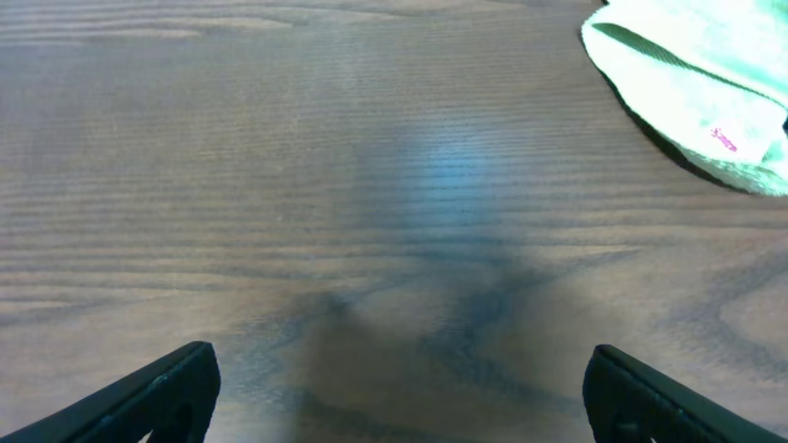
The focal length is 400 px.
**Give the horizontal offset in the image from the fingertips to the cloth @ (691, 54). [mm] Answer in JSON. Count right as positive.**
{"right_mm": 175}

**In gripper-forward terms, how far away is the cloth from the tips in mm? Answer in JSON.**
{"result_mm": 185}

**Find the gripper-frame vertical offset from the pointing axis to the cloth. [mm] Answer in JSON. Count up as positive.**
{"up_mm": 58}

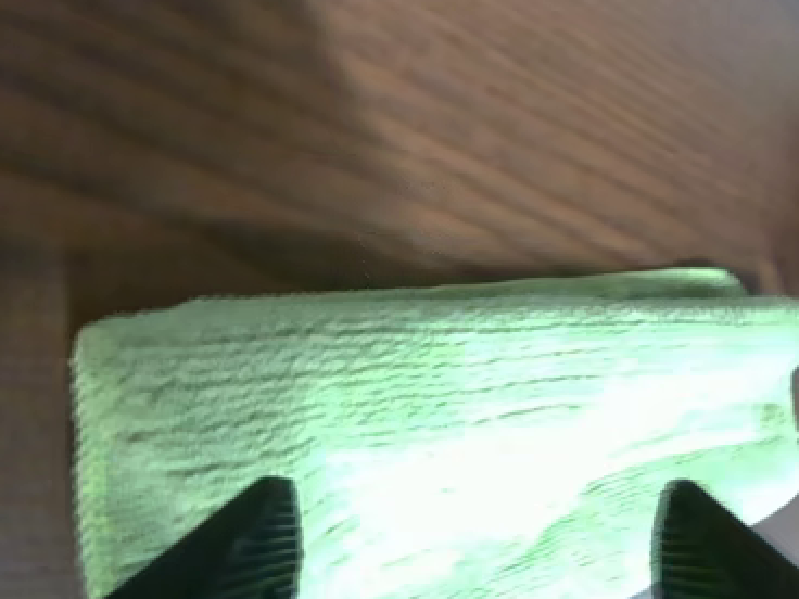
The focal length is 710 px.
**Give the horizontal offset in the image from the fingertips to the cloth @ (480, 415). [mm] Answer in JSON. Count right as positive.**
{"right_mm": 3}

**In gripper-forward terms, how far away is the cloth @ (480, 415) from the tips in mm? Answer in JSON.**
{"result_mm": 84}

